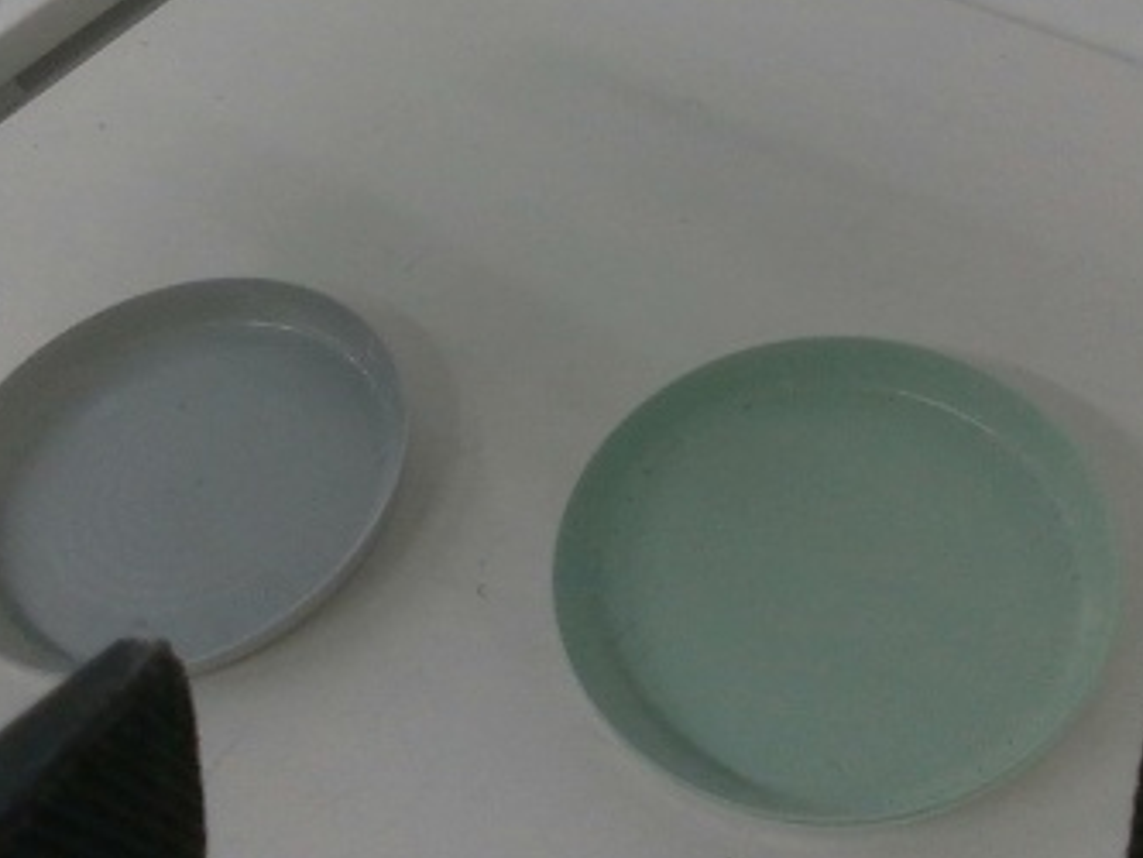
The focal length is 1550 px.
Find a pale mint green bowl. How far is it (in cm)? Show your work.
Pixel: (839, 571)
Edges: (554, 581), (1117, 581)
Span in pixels = 1117 - 554 = 563 px
Real span ≈ 18.4 cm
Distance = focal length * real span / span in pixels = 1550 * 18.4 / 563 = 50.7 cm
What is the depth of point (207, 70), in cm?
76.2
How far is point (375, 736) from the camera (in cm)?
52.2
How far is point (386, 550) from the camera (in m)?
0.567
